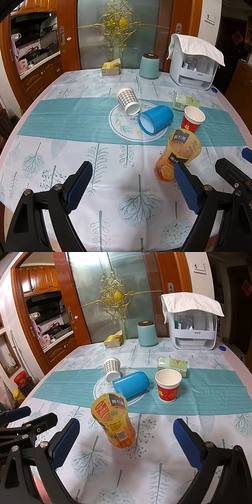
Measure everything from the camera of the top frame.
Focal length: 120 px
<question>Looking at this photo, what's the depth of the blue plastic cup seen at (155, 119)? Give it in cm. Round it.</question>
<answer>~32 cm</answer>
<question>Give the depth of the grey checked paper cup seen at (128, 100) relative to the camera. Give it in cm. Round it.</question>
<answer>~38 cm</answer>
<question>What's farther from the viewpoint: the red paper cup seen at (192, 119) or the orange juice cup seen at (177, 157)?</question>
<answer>the red paper cup</answer>
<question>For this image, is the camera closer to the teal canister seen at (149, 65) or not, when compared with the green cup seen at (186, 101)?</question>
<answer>no</answer>
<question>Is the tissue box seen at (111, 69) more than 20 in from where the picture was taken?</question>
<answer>yes</answer>
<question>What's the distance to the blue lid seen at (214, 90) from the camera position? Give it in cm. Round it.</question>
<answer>~61 cm</answer>
